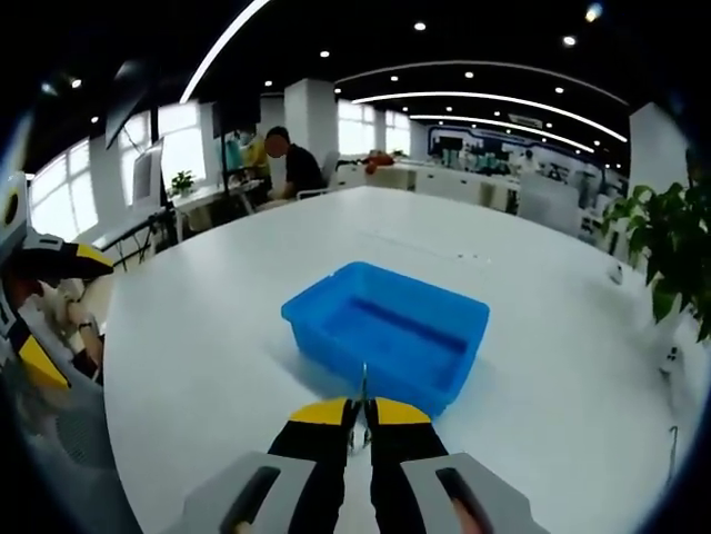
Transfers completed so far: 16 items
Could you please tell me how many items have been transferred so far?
So far, 16 items have been transferred.

I'd like to know the distance between the point near (x=389, y=325) and pixel (x=172, y=176).
446.7 cm.

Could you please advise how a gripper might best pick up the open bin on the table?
Grip it by the rim.

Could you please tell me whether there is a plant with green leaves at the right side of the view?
Yes, there is a leafy green plant on the right.

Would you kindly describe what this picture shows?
A wide-angle view from a gripper with yellow-tipped jaws shows an empty blue plastic bin on a white table, in an office with a dark ceiling and strip lights.

